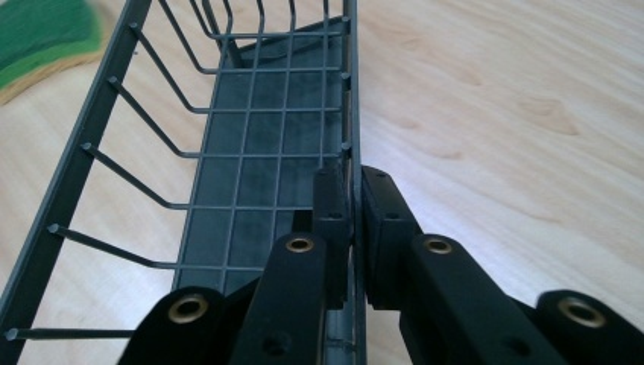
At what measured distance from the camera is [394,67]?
0.238 metres

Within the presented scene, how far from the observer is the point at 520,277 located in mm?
174

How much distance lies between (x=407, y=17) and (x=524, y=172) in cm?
14.8

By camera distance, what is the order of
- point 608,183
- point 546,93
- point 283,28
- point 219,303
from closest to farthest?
point 219,303 → point 608,183 → point 546,93 → point 283,28

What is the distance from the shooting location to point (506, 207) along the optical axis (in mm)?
190

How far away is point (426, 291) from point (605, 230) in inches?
7.14

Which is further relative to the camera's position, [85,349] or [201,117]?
[201,117]

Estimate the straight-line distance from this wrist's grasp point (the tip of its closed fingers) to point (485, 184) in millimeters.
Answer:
123

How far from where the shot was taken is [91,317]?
0.180m

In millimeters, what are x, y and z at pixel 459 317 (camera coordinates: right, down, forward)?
(22, 21, 52)

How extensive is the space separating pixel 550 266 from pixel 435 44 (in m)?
0.168

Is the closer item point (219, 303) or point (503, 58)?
point (219, 303)

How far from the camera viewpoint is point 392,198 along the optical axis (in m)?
0.085

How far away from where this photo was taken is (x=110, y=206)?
0.675 feet

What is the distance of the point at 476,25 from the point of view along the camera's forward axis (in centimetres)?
25.1

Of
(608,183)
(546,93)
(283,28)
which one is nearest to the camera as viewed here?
(608,183)

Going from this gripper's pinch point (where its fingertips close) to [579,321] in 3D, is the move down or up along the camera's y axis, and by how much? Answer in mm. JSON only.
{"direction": "down", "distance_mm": 16}

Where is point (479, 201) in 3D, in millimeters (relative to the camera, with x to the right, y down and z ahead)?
(92, 11, 193)

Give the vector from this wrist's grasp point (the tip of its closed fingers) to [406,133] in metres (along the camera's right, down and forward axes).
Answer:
(0.046, -0.038, 0.102)

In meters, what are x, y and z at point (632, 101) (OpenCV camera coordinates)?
(0.204, -0.053, 0.215)

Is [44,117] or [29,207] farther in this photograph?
[44,117]

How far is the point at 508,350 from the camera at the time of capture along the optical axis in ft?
0.152

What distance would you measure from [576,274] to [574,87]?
129 mm

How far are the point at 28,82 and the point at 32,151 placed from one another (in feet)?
0.219

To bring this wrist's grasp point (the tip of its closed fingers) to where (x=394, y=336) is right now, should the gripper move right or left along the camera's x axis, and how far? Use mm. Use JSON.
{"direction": "right", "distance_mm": 28}

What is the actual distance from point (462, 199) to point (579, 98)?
0.114m

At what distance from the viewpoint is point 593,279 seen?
0.562 ft
